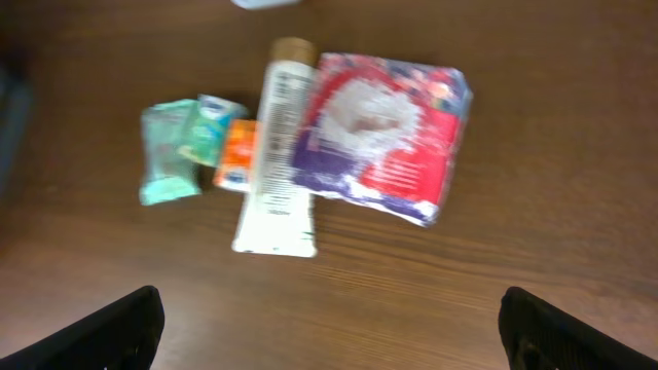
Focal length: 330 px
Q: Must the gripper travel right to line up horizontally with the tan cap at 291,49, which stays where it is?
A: No.
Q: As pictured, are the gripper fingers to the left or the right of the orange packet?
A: Right.
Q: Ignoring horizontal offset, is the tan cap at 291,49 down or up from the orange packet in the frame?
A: Up.
